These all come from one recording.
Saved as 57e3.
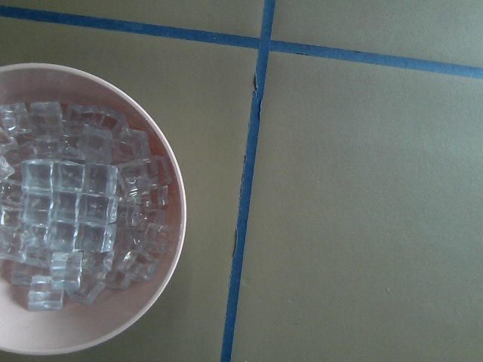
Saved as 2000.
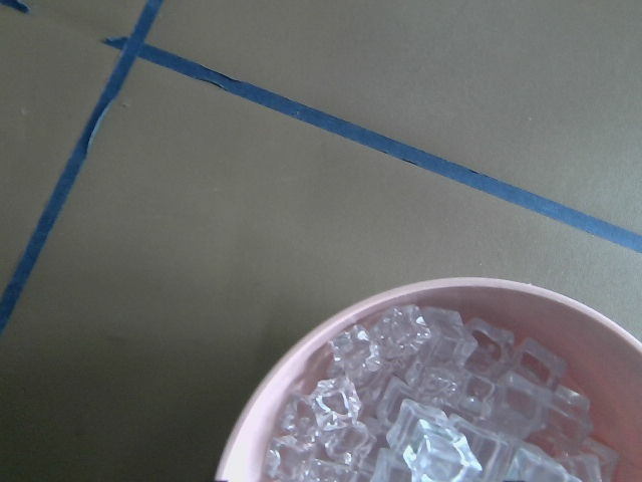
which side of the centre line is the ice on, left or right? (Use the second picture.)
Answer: right
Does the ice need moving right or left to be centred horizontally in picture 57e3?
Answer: right
